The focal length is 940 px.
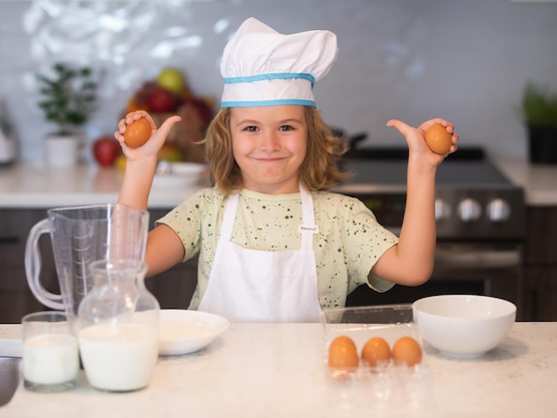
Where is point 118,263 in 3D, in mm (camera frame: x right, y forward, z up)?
(-218, 1277, -74)

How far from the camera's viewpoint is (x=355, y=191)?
285 cm

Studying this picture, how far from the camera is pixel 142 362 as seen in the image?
4.07 feet

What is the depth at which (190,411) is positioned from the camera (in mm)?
1199

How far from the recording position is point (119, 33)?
11.1 ft

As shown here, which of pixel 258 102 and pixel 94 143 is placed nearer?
pixel 258 102

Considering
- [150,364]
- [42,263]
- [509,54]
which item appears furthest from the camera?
[509,54]

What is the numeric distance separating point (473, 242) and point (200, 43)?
4.00 feet

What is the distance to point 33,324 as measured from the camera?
1.27 metres

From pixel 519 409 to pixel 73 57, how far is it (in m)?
2.55

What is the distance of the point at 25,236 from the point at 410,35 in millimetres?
1515

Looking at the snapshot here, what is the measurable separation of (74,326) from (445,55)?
94.0 inches

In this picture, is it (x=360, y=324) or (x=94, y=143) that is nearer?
(x=360, y=324)

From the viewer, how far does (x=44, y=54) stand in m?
3.39

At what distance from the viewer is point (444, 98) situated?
3399mm

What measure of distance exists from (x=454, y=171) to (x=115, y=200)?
113 cm

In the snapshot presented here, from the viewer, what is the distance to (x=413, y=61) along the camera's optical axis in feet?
11.1

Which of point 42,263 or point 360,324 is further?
point 42,263

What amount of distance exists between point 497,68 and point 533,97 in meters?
0.17

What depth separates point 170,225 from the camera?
1.88 meters

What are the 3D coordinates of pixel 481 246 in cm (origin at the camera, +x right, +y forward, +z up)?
(62, 288, -11)

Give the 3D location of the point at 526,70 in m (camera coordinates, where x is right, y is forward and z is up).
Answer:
(0.89, 3.38, 0.50)

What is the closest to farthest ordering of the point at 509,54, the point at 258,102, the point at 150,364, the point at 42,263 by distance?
1. the point at 150,364
2. the point at 258,102
3. the point at 42,263
4. the point at 509,54
